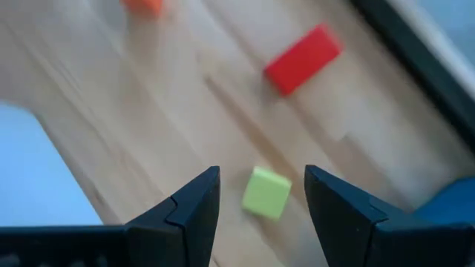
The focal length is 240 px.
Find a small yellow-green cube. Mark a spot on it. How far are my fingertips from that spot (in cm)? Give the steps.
Where the fingertips would meet: pixel (265, 175), depth ≈ 10.9 cm
Small yellow-green cube: pixel (266, 192), depth ≈ 18.3 cm
Forward = object depth - fingertip depth = 18.3 - 10.9 = 7.4 cm
Right of the fingertips ≈ 0.8 cm
Down from the fingertips ≈ 2.6 cm
Straight-line distance = √(forward² + right² + down²) = √(7.4² + 0.8² + 2.6²) = 7.9 cm
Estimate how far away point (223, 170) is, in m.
0.212
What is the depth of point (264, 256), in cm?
21.0
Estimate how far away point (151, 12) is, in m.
0.212
